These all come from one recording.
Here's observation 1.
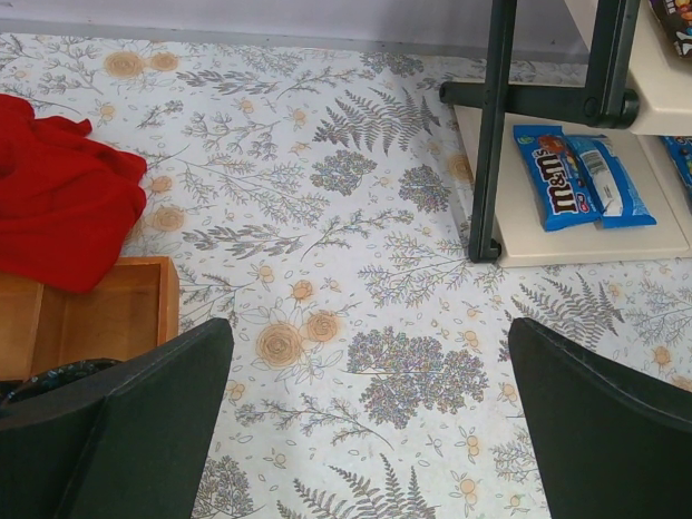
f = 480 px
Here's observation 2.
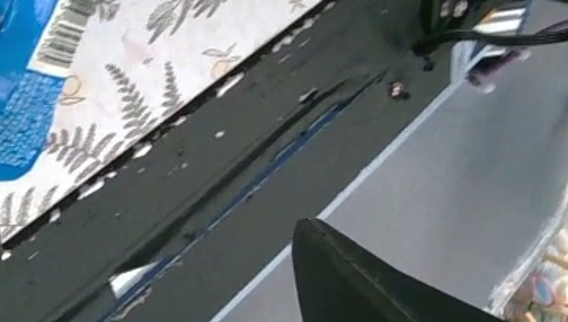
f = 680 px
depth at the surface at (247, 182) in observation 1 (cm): 49.0
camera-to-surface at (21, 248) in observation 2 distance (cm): 22.2
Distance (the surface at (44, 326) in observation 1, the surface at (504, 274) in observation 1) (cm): 40.4
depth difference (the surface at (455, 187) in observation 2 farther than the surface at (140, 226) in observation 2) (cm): 28.0
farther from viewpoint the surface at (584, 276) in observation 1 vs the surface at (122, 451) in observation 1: surface at (584, 276) in observation 1
